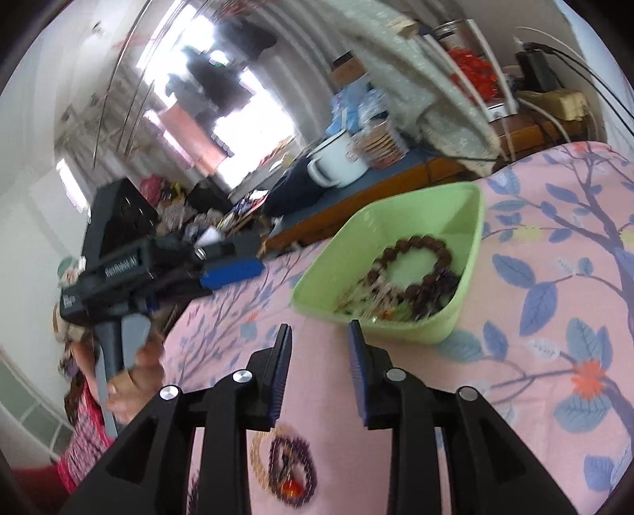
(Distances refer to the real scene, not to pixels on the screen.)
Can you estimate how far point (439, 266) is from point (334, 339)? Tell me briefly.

roughly 124 millimeters

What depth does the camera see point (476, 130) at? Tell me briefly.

It's 220 millimeters away.

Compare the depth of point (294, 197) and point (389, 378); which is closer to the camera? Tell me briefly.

Point (389, 378), it seems.

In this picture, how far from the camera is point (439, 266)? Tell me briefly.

198 millimeters or so.

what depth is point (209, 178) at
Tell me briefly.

Roughly 2001 millimeters.

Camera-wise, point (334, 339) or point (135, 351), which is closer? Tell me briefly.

Should be point (135, 351).

